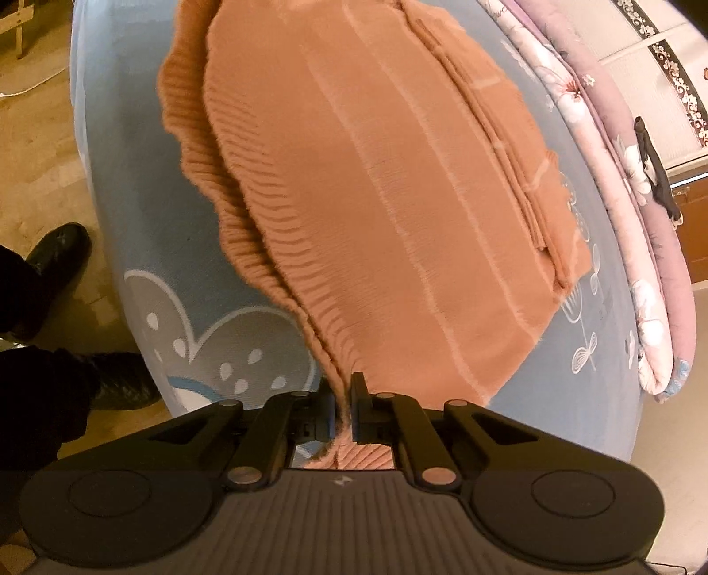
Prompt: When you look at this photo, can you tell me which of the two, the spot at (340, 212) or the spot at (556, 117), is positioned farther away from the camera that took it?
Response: the spot at (556, 117)

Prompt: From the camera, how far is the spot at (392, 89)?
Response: ~10.1 inches

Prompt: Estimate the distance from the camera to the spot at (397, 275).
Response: ~8.7 inches

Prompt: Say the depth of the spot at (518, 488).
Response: ~1.9 inches

